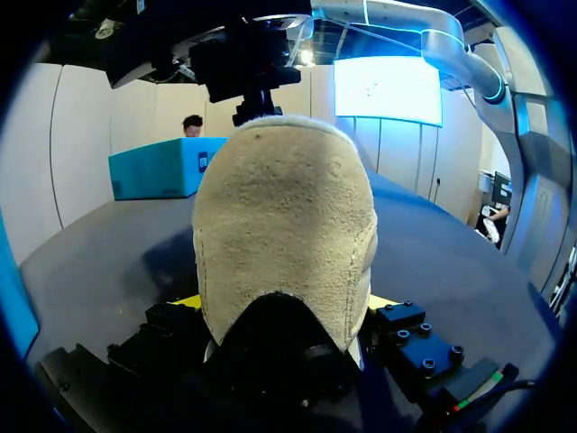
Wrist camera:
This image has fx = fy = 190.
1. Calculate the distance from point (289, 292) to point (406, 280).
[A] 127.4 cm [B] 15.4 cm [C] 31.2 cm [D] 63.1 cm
B
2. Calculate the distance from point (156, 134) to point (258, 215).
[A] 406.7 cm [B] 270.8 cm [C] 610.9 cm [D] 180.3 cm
B
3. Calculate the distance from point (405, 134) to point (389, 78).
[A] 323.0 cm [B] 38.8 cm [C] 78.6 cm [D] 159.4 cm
C
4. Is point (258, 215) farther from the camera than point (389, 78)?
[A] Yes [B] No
B
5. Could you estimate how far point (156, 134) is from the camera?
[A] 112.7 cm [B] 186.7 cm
B
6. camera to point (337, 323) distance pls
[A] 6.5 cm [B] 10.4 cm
A
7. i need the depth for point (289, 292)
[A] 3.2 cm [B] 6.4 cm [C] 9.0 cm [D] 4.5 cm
B
